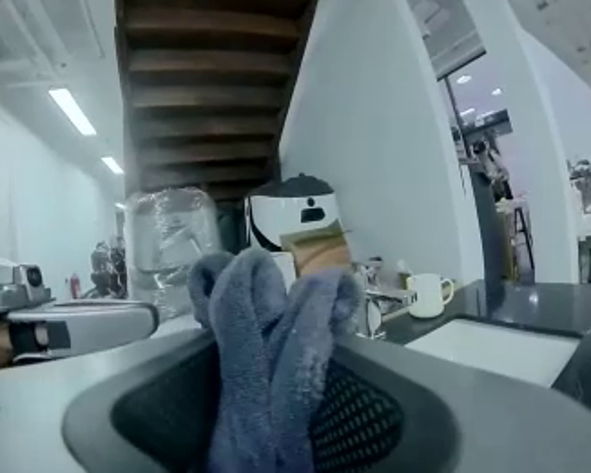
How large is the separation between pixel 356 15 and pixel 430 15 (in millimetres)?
6033

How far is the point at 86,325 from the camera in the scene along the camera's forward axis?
0.15 meters

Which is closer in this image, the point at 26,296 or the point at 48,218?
the point at 26,296

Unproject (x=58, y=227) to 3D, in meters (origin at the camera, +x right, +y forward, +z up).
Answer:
(-2.989, 2.781, 0.017)

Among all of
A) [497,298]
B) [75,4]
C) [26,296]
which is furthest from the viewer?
[75,4]

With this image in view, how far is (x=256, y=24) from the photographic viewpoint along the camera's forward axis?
145.5 cm

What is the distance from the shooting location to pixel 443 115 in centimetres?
111.7

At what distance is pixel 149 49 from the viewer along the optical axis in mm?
1379

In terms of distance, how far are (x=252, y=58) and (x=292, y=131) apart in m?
0.68

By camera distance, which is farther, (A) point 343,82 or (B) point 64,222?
(B) point 64,222

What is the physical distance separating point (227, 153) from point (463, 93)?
22.131 ft

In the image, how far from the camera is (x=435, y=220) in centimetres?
119.8

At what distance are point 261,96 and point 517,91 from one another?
70.69 inches

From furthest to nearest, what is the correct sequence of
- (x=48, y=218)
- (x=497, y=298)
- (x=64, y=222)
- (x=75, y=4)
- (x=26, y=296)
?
(x=64, y=222) → (x=48, y=218) → (x=75, y=4) → (x=497, y=298) → (x=26, y=296)

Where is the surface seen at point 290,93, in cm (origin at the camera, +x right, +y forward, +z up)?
(-2.1, 193.6, 110.3)

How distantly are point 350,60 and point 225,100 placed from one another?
3.153ft

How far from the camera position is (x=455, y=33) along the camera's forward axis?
5.01 metres

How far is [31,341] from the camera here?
13.6cm

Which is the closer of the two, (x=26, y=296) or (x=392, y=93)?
(x=26, y=296)

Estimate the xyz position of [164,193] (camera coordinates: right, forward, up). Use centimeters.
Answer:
(-71.9, 138.3, 22.6)

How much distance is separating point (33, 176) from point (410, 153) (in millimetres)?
3507

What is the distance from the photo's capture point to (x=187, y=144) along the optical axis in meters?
2.17

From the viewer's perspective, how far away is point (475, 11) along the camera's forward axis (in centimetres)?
134.2
